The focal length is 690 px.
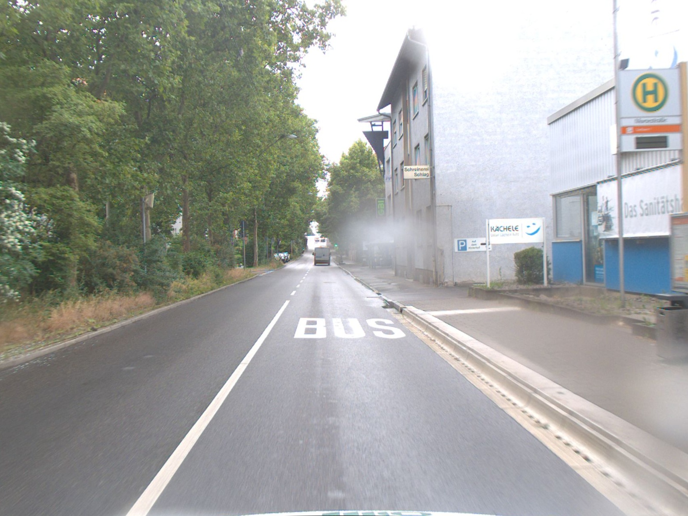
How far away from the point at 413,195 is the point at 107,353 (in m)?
24.9

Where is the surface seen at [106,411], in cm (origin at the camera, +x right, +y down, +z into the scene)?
(-237, 146, 693)

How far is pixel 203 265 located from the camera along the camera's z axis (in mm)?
30294

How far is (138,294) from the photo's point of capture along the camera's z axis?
18.7 m

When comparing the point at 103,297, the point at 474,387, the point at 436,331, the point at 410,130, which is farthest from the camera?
the point at 410,130

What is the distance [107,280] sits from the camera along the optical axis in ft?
58.0

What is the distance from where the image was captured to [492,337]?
1102cm

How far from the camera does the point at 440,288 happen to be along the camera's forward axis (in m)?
26.2

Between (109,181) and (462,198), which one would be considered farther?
(462,198)

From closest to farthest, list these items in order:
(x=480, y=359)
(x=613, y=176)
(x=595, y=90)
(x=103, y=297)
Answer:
1. (x=480, y=359)
2. (x=103, y=297)
3. (x=613, y=176)
4. (x=595, y=90)

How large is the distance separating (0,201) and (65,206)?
2710 millimetres

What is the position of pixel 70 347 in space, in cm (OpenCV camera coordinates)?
(-461, 144, 1169)

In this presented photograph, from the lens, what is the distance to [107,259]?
17646 millimetres

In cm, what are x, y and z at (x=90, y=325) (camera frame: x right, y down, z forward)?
(-514, 130, 1405)

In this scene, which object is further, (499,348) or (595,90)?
(595,90)

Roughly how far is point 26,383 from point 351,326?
7.15 meters

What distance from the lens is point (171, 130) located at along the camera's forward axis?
76.6ft

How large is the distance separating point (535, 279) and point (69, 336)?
47.5 ft

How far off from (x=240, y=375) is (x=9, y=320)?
16.4ft

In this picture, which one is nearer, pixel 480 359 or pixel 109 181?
pixel 480 359

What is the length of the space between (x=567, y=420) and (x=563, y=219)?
22.9 m

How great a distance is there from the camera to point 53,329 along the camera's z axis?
12450 millimetres

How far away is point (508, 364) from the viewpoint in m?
8.50
